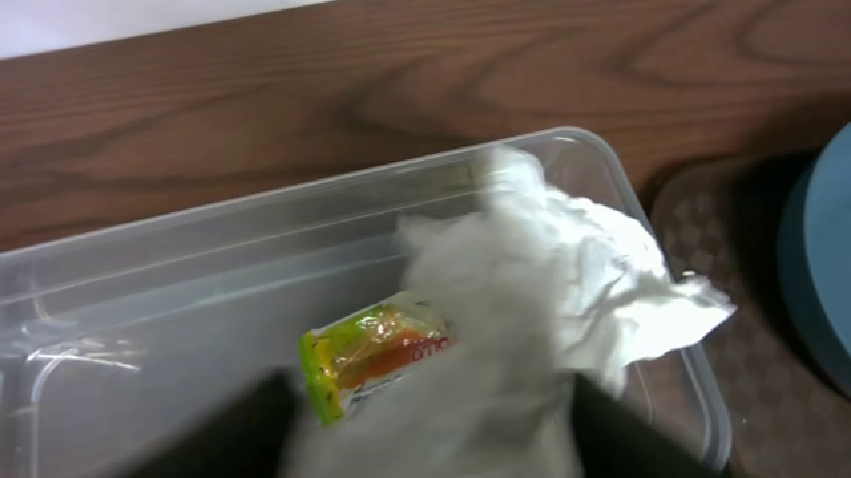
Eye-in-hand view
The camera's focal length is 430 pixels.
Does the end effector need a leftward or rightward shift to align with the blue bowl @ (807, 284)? Right.
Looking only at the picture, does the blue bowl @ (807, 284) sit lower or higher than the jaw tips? Higher.
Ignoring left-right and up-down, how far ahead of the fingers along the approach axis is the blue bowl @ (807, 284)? 11.0 centimetres.
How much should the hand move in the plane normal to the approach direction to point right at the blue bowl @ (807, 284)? Right 18.8 centimetres; down 4.1 centimetres.
